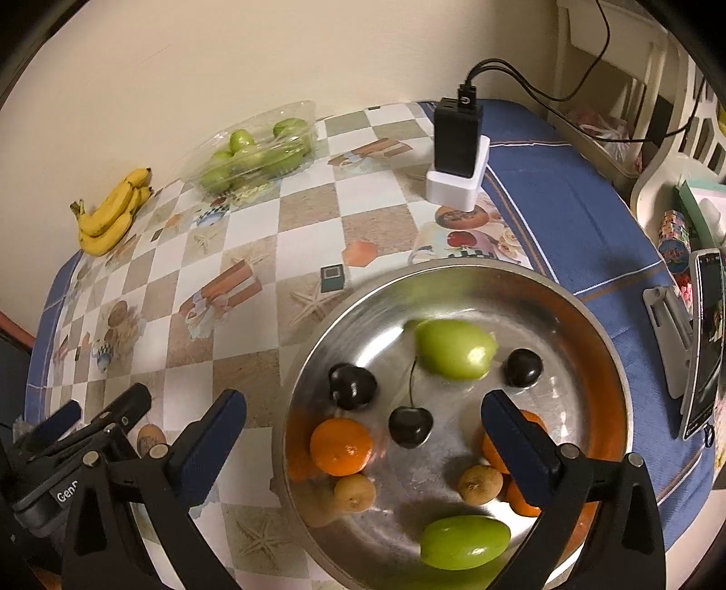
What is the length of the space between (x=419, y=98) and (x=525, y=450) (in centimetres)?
49.8

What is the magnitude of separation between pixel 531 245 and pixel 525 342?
0.10 metres

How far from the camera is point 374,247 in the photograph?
0.777ft

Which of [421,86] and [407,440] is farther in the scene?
[421,86]

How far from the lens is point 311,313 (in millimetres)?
220

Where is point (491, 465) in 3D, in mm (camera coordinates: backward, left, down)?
(-134, -77, 91)

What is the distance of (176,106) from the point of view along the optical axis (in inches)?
11.44

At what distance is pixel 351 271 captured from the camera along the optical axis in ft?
0.75

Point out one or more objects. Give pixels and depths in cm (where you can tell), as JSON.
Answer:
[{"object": "stemmed cherry", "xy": [411, 427], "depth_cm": 15.1}, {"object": "green fruit", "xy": [456, 350], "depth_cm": 15.4}, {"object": "steel bowl", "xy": [604, 354]}]

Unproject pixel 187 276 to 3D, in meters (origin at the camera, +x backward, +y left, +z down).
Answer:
(-0.269, 0.197, -0.041)

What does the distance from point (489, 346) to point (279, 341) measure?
0.505 feet

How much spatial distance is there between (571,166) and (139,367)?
0.58 meters

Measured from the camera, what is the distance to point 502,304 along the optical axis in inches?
7.16

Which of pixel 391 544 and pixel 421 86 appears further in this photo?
pixel 421 86

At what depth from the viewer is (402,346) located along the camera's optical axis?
0.630 ft

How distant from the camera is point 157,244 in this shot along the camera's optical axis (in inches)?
12.34

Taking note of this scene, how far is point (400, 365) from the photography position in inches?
7.37

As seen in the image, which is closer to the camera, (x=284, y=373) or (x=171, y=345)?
(x=284, y=373)
